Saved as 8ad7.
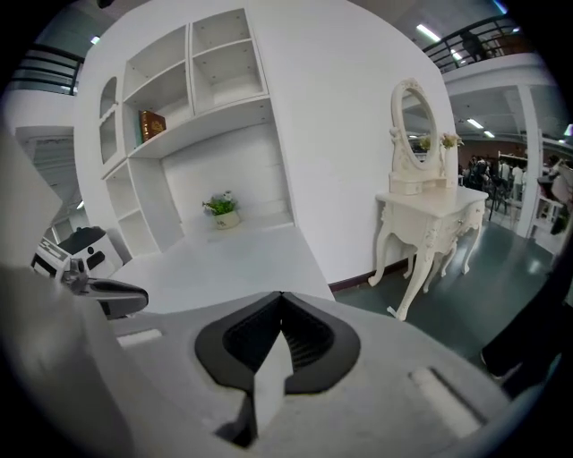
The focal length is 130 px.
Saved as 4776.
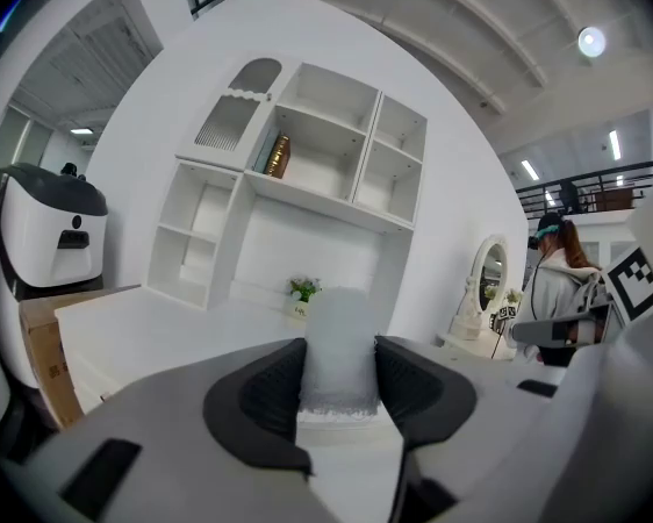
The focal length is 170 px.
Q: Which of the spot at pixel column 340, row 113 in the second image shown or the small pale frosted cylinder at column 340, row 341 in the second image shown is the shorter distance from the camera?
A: The small pale frosted cylinder at column 340, row 341 in the second image shown.
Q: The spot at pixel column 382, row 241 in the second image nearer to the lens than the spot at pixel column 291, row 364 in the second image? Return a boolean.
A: False
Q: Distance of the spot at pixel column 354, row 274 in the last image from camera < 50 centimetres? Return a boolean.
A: False
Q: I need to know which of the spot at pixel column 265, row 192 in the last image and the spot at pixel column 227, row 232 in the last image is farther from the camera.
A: The spot at pixel column 265, row 192 in the last image.
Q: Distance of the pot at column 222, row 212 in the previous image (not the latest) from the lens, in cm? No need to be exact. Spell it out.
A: Sixty-three centimetres.
